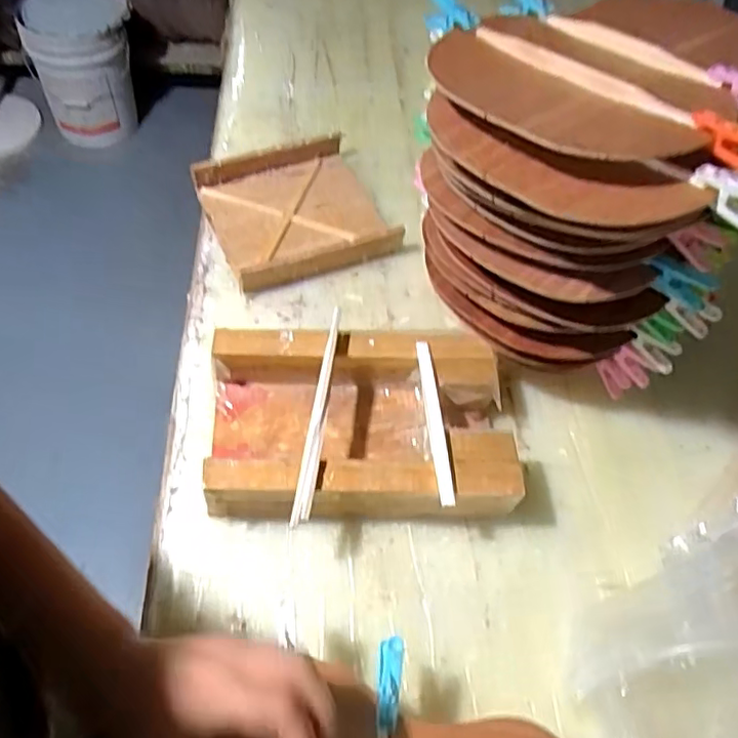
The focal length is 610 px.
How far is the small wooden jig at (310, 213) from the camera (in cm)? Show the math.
Endpoints: (232, 275), (402, 228)
True span ≈ 21.7 cm
Span in pixels = √((402 - 232)² + (275 - 228)²) = 176 px
Distance = focal length × true span / span in pixels = 610 × 21.7 / 176 = 75.2 cm
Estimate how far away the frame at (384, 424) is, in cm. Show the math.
Endpoints: (202, 469), (524, 469)
True span ≈ 30.1 cm
Span in pixels = 524 - 202 = 322 px
Distance = focal length × true span / span in pixels = 610 × 30.1 / 322 = 57.0 cm
